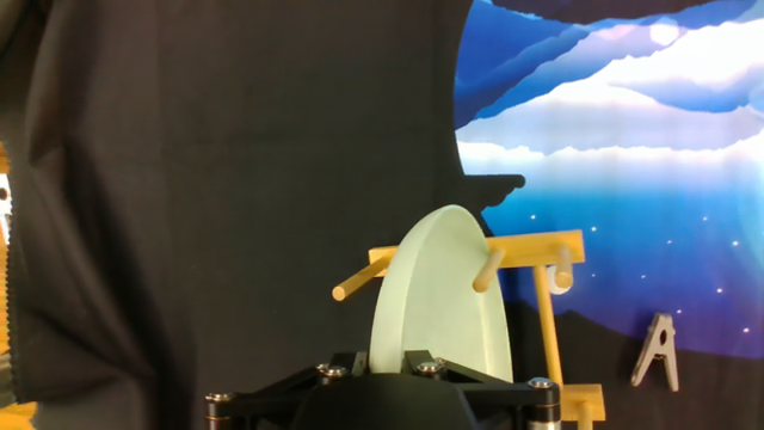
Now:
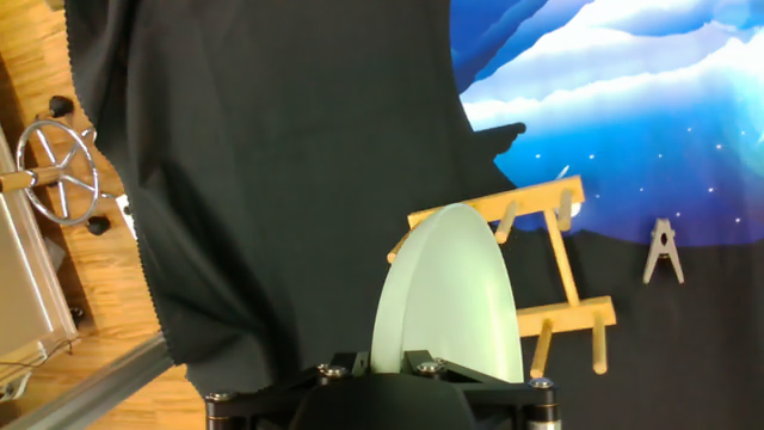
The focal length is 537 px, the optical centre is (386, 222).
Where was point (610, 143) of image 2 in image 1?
[616, 218]
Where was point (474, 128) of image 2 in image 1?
[465, 171]
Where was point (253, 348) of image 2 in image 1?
[132, 398]
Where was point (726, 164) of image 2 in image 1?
[739, 265]
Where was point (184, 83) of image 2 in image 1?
[120, 50]
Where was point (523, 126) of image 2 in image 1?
[522, 179]
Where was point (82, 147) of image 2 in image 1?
out of view
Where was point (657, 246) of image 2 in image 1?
[654, 344]
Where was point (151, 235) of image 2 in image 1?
[27, 228]
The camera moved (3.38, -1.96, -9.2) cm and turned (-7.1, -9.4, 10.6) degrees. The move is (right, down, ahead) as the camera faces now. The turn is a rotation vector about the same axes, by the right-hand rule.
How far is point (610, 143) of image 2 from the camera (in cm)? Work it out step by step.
In image 1: (616, 218)
Lens distortion: small
Corrected for the turn = (616, 218) rotated by (7.1, 9.4, -10.6) degrees = (721, 92)
Shift in x = 721 − 610 = 111 px
Pixels from centre = 721 − 386 = 335 px
Depth = (focal length × move right − pixels from centre × move ahead) / shift = (537 × 3.38 − 335 × (-9.2)) / 111 = (1815.06 − (-3082)) / 111 = 4897.06 / 111 = 44.1 cm
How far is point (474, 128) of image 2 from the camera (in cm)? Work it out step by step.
In image 1: (465, 171)
Lens distortion: small
Corrected for the turn = (465, 171) rotated by (7.1, 9.4, -10.6) degrees = (543, 77)
Shift in x = 543 − 474 = 69 px
Pixels from centre = 543 − 386 = 157 px
Depth = (focal length × move right − pixels from centre × move ahead) / shift = (537 × 3.38 − 157 × (-9.2)) / 69 = (1815.06 − (-1444.4)) / 69 = 3259.46 / 69 = 47.2 cm
